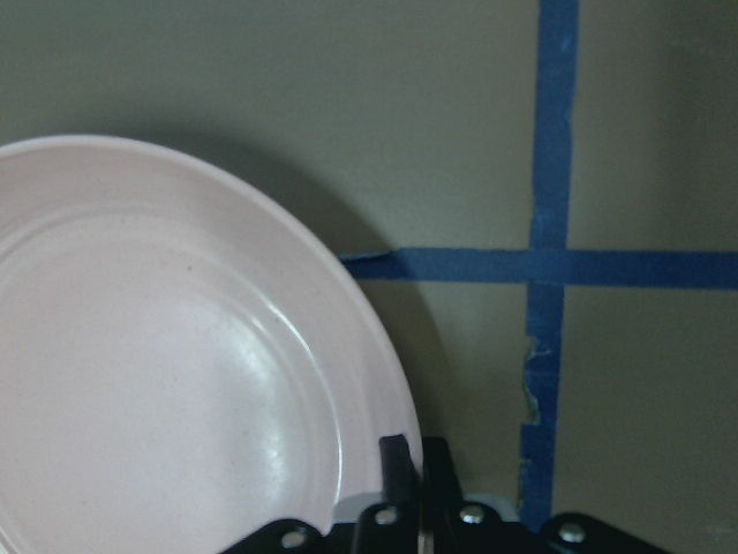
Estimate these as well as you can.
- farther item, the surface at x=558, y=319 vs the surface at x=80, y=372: The surface at x=80, y=372.
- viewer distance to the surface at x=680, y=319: 14.5cm.
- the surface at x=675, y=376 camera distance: 14.8cm.
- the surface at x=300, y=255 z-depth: 16.2cm.
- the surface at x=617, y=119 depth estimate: 14.0cm.
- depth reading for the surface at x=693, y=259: 14.1cm.
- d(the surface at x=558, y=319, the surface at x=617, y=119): 5.6cm.
